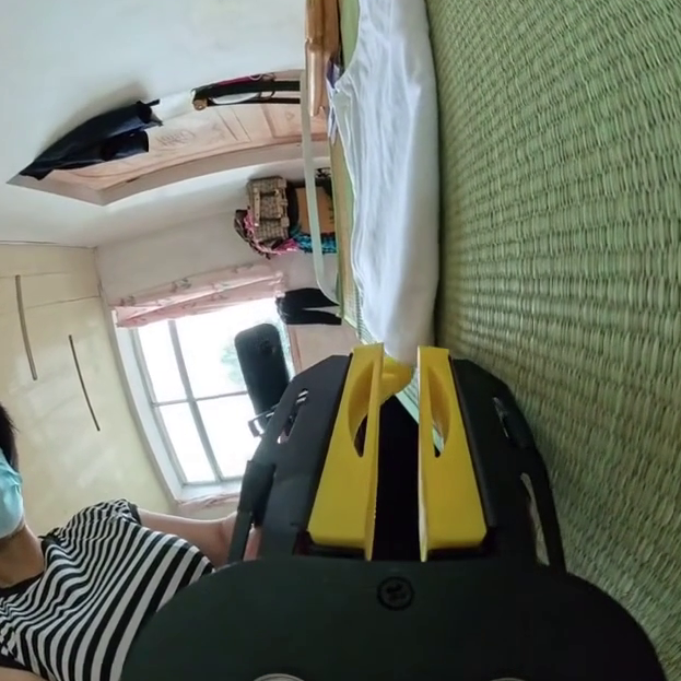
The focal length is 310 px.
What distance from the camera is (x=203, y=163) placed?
6.308ft

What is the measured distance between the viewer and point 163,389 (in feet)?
11.70

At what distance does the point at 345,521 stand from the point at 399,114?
276 millimetres

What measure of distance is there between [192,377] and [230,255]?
1.53 m

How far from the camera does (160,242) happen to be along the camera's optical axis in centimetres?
295.4

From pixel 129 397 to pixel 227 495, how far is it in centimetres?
172.8

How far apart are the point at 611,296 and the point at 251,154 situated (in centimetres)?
238.2

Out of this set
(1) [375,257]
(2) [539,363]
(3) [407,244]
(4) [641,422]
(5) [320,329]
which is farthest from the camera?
(5) [320,329]

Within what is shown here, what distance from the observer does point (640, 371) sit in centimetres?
5.6

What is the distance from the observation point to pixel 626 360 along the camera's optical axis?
6.1 centimetres

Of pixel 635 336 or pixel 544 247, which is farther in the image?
pixel 544 247

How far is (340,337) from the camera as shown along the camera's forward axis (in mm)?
3262

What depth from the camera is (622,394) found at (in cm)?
6.2

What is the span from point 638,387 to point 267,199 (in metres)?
2.51

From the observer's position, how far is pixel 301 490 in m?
0.07

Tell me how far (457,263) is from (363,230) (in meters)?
0.25

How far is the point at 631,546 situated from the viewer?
0.166ft

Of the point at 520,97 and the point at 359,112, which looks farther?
the point at 359,112

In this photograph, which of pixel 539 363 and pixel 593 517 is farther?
pixel 539 363

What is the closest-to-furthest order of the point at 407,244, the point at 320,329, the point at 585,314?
the point at 585,314
the point at 407,244
the point at 320,329

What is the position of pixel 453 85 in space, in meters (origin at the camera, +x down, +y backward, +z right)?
(-0.160, -0.144, 0.061)

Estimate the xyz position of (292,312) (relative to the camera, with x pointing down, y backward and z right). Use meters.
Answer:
(-0.285, -3.088, -0.488)

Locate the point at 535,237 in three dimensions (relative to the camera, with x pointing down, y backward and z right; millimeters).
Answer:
(-42, -100, 74)
